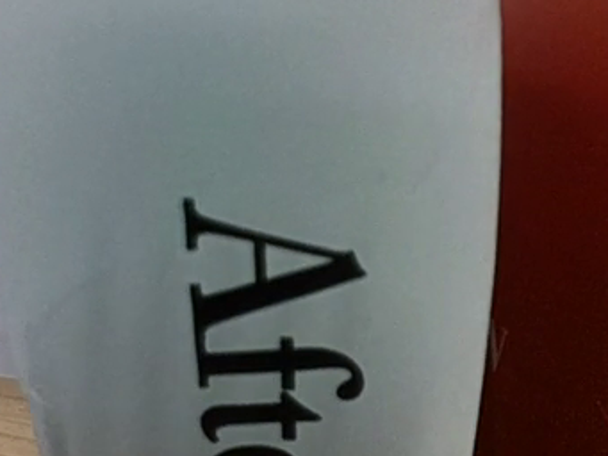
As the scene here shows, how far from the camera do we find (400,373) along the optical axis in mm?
54

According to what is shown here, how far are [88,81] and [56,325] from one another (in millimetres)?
22

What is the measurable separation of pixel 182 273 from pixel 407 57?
0.03 metres

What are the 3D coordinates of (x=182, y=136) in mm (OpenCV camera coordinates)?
(-10, -7, 47)

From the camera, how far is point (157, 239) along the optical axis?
0.05 metres

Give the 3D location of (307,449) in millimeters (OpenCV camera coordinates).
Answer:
(0, 21, 55)

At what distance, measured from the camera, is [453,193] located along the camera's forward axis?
0.05 meters

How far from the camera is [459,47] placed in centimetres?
4.7

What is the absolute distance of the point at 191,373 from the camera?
5.3 centimetres

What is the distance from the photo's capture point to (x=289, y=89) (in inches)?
1.83

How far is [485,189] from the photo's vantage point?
5.1 centimetres

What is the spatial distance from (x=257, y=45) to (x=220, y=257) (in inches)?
0.68

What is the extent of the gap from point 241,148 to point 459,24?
2.0cm

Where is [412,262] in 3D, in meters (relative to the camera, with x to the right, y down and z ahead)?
(0.009, 0.003, 0.051)

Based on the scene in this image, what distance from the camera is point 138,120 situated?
0.05 m

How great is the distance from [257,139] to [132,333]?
0.79 inches

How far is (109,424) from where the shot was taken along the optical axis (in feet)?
0.18
